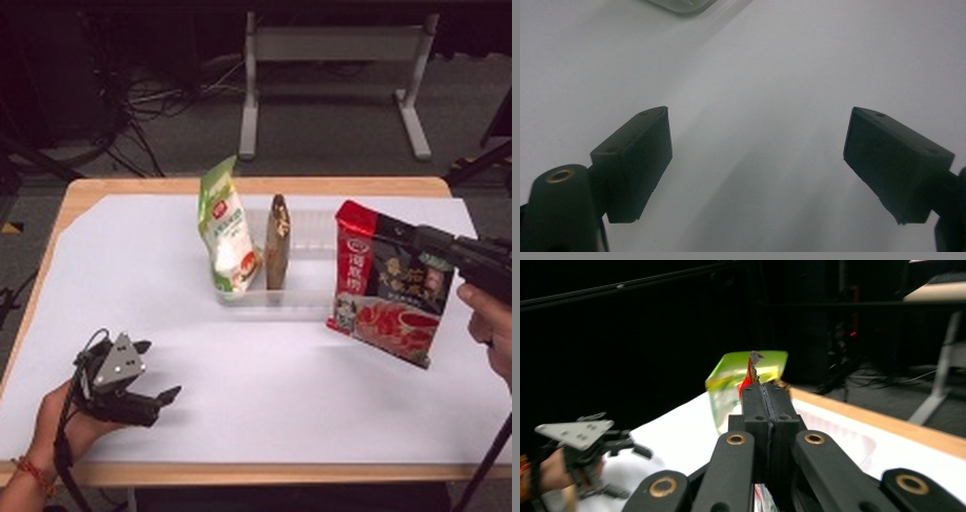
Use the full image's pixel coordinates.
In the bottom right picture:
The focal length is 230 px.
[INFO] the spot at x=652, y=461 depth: 48.5 cm.
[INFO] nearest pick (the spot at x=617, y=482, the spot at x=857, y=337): The spot at x=617, y=482.
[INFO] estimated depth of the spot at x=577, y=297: 95.3 cm.
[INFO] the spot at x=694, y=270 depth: 123.5 cm.
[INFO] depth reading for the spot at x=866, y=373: 192.2 cm.
